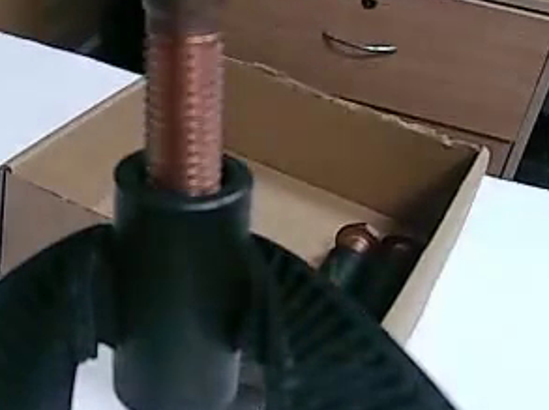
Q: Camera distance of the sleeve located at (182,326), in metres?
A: 0.125 m
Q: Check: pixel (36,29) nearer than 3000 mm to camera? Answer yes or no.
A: yes
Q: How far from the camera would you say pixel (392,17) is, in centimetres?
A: 116.6 cm
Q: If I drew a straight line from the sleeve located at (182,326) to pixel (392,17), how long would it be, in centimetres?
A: 109.1 cm
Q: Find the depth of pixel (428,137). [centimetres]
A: 39.4 cm
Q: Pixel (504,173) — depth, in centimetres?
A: 124.6 cm
